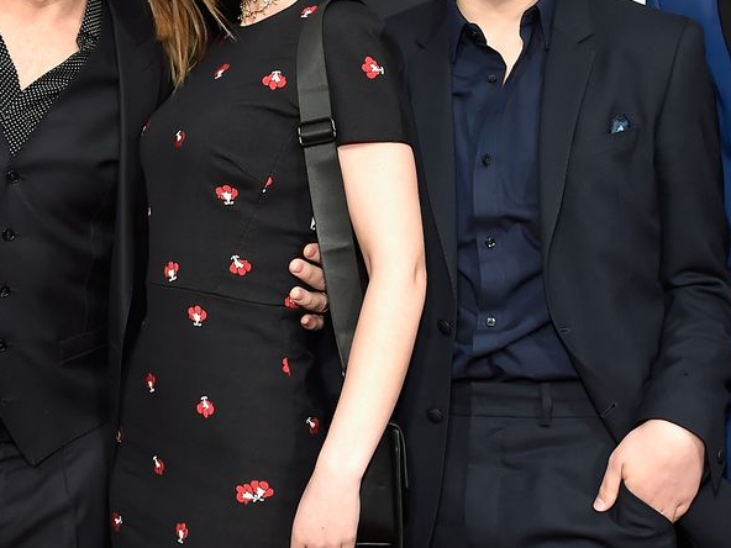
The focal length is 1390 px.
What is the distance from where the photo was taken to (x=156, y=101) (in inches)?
91.5

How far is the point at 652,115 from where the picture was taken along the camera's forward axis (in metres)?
2.14

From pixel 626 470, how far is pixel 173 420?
66 cm

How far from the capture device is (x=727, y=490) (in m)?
2.19

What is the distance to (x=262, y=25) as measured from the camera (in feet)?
6.86

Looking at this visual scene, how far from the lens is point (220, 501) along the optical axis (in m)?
1.99

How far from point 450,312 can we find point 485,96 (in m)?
0.35

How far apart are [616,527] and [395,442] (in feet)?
1.14

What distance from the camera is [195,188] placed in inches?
80.6

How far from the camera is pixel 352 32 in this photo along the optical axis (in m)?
2.01

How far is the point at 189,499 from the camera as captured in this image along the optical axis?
2.00 m

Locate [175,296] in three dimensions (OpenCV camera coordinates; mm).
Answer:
(-283, 34, 2050)

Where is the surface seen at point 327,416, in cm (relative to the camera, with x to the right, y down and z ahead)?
(-6, 21, 208)

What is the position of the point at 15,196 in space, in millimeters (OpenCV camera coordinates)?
(-567, -125, 2197)

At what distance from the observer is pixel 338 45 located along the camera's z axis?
199 cm

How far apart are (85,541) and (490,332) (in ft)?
2.47

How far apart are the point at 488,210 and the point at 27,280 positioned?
0.74 m

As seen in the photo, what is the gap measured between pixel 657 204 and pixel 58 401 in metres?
1.00
